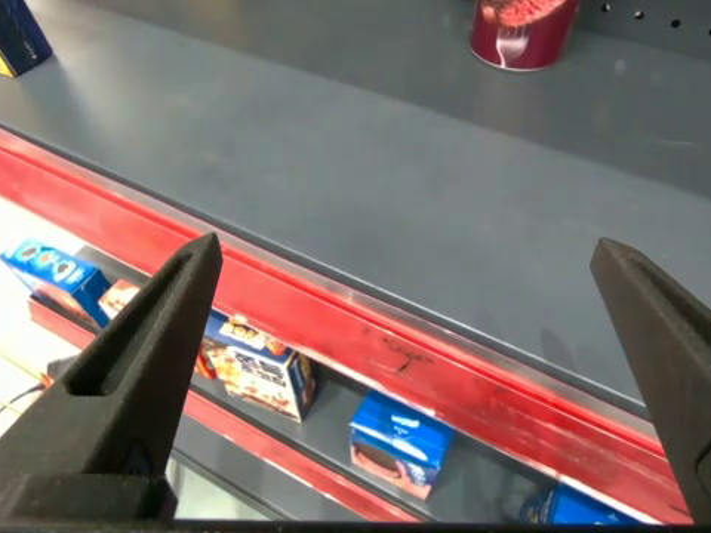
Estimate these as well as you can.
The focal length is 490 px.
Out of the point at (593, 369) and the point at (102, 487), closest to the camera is the point at (102, 487).
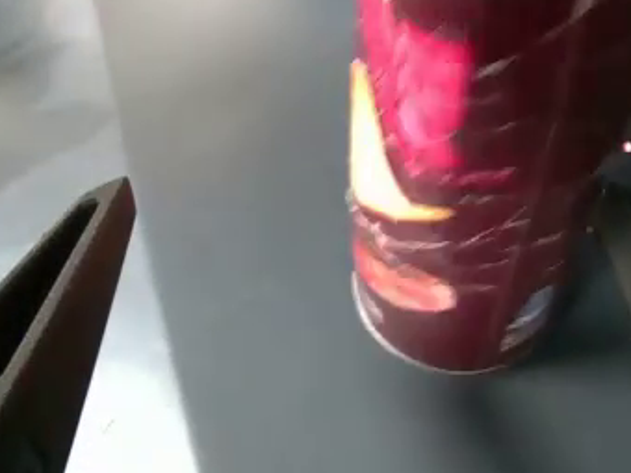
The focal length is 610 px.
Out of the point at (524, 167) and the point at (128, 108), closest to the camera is the point at (524, 167).
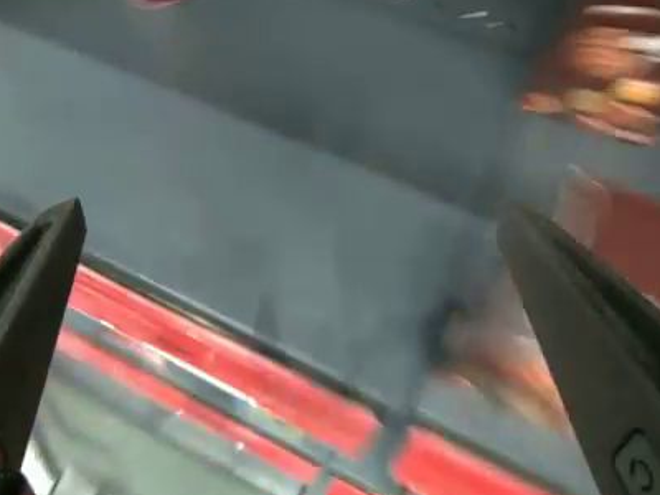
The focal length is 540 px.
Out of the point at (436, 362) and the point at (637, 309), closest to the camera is the point at (637, 309).
